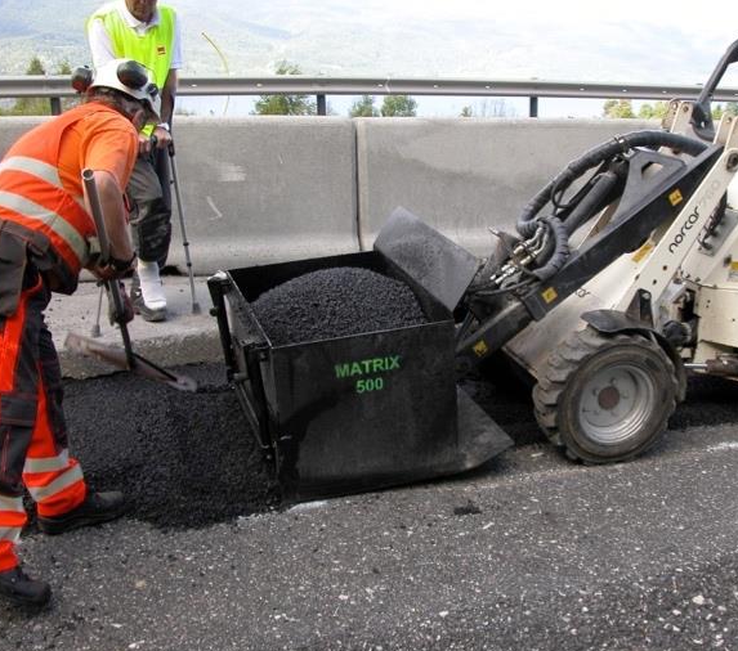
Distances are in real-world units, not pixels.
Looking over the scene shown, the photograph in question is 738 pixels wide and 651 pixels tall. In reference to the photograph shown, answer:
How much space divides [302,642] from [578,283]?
83.9 inches

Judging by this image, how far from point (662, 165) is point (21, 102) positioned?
6.42 metres

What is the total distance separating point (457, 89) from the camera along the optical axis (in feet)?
27.4

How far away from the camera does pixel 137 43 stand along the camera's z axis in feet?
17.0

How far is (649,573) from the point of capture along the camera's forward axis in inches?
120

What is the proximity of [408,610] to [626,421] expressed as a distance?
5.51ft

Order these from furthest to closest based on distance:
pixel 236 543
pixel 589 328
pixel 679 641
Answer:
pixel 589 328 > pixel 236 543 > pixel 679 641

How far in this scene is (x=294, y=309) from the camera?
12.4 ft

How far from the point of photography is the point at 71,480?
3.41 metres

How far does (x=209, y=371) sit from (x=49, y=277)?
2099mm

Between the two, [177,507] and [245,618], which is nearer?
[245,618]

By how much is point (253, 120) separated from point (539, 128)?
238 cm

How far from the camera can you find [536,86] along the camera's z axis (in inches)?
330

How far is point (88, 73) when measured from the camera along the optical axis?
372cm

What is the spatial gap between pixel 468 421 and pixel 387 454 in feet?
1.72

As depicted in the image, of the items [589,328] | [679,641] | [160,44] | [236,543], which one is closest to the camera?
[679,641]

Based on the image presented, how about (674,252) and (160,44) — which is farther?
(160,44)

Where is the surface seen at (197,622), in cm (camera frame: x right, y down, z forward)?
(-59, 101, 285)

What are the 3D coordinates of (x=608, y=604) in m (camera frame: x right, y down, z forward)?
(0.83, 0.96, 2.89)

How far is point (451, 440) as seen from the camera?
12.0ft

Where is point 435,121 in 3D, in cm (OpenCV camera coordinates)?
(52, -160, 646)

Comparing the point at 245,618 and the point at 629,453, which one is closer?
the point at 245,618

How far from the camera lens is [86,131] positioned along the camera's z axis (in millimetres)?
3067
